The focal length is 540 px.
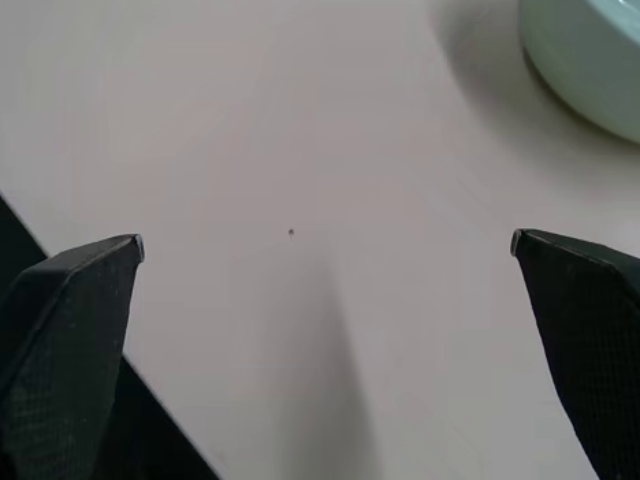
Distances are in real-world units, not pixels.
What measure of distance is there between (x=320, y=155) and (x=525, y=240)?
0.111 meters

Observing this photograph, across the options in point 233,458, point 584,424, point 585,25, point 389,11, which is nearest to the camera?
point 584,424

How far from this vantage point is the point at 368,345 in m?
0.167

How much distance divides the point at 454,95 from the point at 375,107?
1.55 inches

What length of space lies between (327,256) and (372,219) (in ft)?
0.077

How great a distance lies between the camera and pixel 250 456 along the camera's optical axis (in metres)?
0.146

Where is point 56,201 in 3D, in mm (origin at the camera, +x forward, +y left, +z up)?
(167, 83, 12)

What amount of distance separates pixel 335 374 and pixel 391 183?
0.249 ft

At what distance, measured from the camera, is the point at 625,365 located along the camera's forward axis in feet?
0.230

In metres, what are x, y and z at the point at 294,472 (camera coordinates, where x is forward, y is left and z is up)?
(0.146, 0.007, -0.062)

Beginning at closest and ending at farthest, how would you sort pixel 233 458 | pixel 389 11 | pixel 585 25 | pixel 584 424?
1. pixel 584 424
2. pixel 233 458
3. pixel 585 25
4. pixel 389 11

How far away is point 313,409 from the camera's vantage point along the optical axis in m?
0.154

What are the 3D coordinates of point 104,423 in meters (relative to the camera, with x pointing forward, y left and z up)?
(0.081, 0.033, -0.028)

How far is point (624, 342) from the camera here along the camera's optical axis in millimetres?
70

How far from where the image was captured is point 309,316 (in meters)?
0.167

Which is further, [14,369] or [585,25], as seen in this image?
[585,25]

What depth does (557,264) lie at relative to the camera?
0.290 ft

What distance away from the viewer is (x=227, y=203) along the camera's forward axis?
18.0 centimetres

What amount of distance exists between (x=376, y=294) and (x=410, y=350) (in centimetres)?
2.1

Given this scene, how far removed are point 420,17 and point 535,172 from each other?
0.305 feet

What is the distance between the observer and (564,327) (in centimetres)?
8.5

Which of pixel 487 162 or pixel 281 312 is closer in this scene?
pixel 281 312

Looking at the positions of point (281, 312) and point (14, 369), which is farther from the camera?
point (281, 312)
